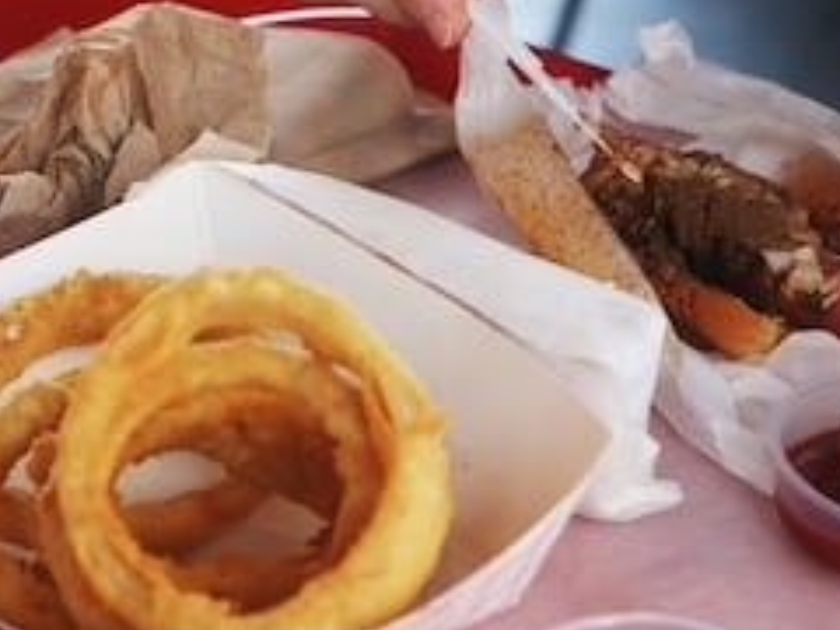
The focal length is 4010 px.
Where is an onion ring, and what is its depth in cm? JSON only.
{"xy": [145, 421], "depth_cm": 98.0}
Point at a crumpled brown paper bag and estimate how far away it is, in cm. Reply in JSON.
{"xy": [103, 138], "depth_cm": 114.8}
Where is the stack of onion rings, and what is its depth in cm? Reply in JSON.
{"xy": [211, 407], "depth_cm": 99.4}
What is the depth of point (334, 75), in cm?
120.5
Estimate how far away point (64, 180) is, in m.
1.140
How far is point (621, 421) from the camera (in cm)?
102.4
